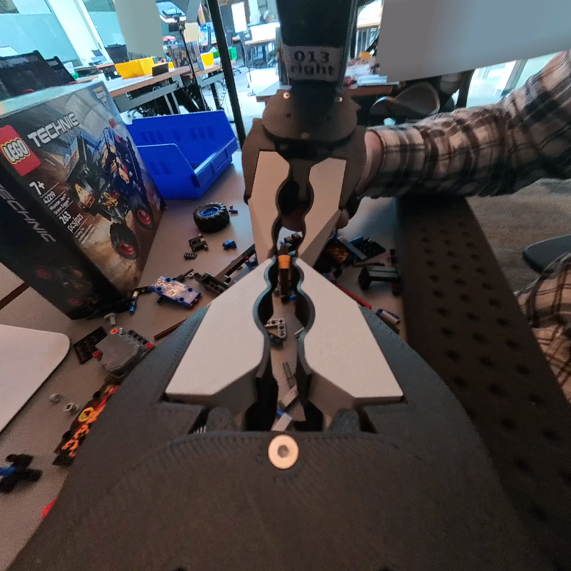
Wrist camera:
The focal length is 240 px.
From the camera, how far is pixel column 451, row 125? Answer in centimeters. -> I'd estimate 27.8 cm.
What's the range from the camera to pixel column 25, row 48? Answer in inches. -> That's 166.5 in.
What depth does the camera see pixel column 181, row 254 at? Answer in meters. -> Roughly 0.356 m.
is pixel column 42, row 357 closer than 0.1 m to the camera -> No
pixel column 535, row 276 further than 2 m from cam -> No
